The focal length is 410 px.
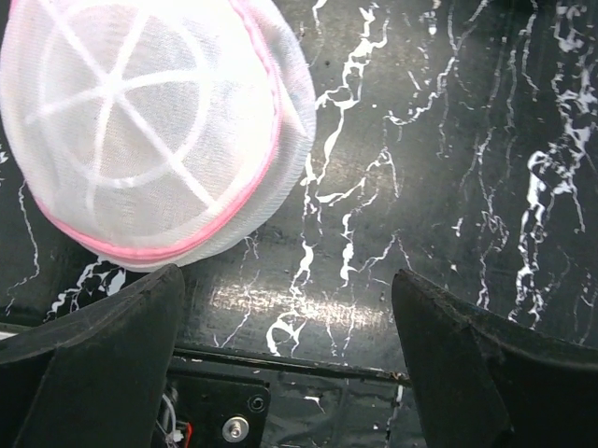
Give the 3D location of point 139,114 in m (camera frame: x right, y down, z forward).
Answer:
(-0.074, -0.051, 0.186)

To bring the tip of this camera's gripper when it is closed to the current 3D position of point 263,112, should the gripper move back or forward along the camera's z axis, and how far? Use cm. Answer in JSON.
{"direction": "forward", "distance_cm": 5.1}

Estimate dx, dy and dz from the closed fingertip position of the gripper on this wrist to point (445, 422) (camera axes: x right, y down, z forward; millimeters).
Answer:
(41, 30, -50)

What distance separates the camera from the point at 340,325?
323mm

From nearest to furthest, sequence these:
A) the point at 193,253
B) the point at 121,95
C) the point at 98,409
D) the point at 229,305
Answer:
the point at 98,409, the point at 121,95, the point at 193,253, the point at 229,305

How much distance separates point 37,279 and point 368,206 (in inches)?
9.61

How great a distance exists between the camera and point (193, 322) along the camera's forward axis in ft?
0.97

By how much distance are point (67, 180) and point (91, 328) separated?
0.14 meters

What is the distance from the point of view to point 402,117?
32.6cm

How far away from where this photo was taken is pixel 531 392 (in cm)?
6.4

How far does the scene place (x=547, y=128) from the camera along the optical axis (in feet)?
1.19

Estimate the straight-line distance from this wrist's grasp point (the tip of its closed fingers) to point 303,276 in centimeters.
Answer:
16.6

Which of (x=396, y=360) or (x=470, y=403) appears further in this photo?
(x=396, y=360)

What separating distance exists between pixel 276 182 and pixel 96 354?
14.8cm

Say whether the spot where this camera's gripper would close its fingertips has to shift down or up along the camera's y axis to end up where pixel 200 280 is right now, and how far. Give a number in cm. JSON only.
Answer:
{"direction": "down", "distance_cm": 2.2}

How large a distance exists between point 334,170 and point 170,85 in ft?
0.51

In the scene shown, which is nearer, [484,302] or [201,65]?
[201,65]

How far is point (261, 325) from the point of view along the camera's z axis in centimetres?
30.7

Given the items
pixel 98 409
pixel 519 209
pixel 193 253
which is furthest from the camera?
pixel 519 209

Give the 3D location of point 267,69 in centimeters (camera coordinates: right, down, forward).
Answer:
(-1.6, -7.8, 20.5)

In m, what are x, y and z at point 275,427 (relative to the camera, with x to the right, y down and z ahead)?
(-0.019, 0.161, 0.317)

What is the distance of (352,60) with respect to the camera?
12.35 inches

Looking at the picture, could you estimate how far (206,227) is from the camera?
0.20m

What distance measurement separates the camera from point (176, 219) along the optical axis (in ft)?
0.64

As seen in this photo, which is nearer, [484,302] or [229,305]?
[229,305]

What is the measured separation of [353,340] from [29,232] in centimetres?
24.9

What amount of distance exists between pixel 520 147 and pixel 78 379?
1.244ft
